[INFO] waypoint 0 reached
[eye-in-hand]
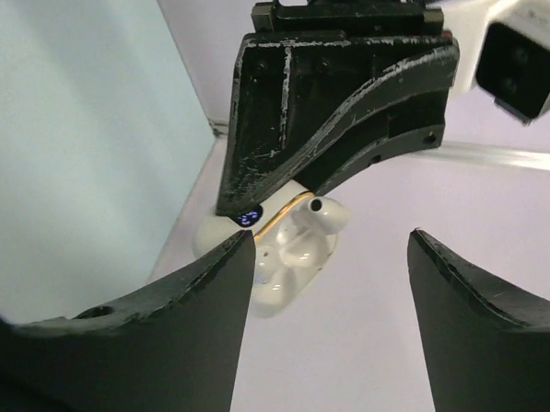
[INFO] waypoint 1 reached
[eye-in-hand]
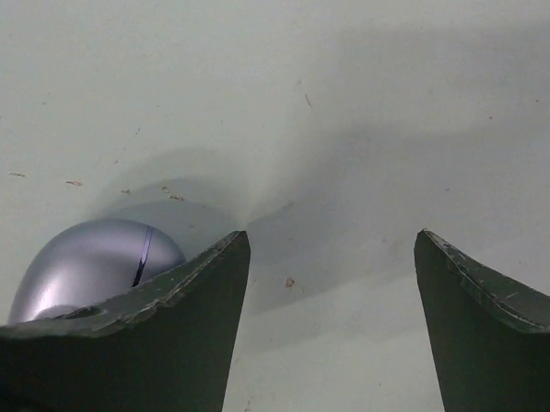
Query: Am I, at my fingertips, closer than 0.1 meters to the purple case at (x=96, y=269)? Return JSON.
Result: {"result": true}
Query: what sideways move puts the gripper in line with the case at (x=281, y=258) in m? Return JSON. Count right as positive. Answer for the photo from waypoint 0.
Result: {"right_m": -0.021}
